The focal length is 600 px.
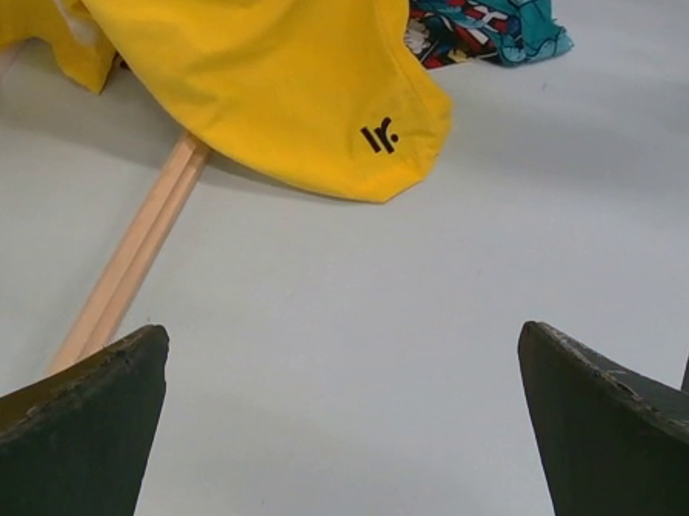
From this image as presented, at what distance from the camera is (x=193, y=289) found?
19.97 inches

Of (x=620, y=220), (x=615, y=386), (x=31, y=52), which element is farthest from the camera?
(x=31, y=52)

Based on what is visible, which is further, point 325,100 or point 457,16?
point 457,16

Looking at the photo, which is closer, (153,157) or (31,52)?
(153,157)

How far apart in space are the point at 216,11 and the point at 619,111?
0.346m

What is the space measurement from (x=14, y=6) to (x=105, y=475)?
0.618 metres

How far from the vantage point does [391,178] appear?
1.682 ft

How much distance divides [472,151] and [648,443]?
45.6 centimetres

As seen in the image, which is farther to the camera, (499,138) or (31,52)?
(31,52)

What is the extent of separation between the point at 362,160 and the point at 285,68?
9.8 cm

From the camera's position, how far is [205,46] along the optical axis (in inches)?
18.62

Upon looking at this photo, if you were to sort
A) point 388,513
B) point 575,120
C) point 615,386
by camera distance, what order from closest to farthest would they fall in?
point 615,386 → point 388,513 → point 575,120

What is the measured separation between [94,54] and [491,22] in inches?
14.95

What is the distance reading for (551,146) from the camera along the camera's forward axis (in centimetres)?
51.2

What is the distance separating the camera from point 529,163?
50.8 cm

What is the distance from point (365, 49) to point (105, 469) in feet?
1.404

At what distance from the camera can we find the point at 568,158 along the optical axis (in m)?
0.505

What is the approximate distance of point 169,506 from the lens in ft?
1.444

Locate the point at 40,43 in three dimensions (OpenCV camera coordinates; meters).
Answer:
(-0.328, -0.232, 0.651)

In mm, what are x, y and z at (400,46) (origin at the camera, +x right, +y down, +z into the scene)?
(45, -169, 481)

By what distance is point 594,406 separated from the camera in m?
0.103

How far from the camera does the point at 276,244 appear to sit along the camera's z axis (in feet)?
1.681

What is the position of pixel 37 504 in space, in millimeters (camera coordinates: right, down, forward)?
(-45, 36, 87)
